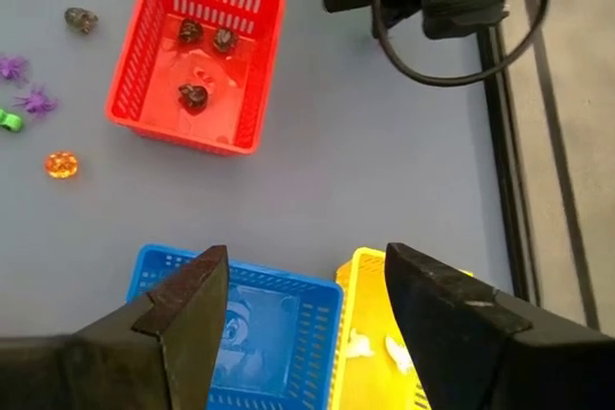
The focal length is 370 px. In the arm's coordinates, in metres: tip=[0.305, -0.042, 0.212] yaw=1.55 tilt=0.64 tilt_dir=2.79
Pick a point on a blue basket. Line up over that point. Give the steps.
Blue basket: pixel (251, 330)
Where the gripper would land: (223, 284)
Offset right in the image ≈ 0.026 m
Offset up in the image ≈ -0.037 m
Image right, in the arm's axes = (cos(yaw), sin(yaw)) = (cos(1.55), sin(1.55)) = (0.021, 1.000)
Image up, in the arm's axes = (-sin(yaw), cos(yaw)) = (-1.000, 0.021)
Move = offset right × image right + offset up × image up = 0.026 × (0.021, 1.000) + (-0.037) × (-1.000, 0.021) = (0.038, 0.025) m
Goal = tip + move = (0.305, -0.042) + (0.038, 0.025) = (0.343, -0.017) m
Distance to move = √(0.038² + 0.025²) = 0.045 m
Lined up already (within 0.02 m)? 0.045 ≥ 0.02, so no
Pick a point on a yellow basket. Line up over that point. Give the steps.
Yellow basket: pixel (370, 322)
Where the gripper would land: (223, 284)
Offset right in the image ≈ 0.138 m
Offset up in the image ≈ -0.033 m
Image right, in the arm's axes = (cos(yaw), sin(yaw)) = (cos(1.55), sin(1.55)) = (0.021, 1.000)
Image up, in the arm's axes = (-sin(yaw), cos(yaw)) = (-1.000, 0.021)
Move = offset right × image right + offset up × image up = 0.138 × (0.021, 1.000) + (-0.033) × (-1.000, 0.021) = (0.036, 0.137) m
Goal = tip + move = (0.305, -0.042) + (0.036, 0.137) = (0.341, 0.095) m
Distance to move = √(0.036² + 0.137²) = 0.142 m
Lined up already (within 0.02 m)? 0.142 ≥ 0.02, so no
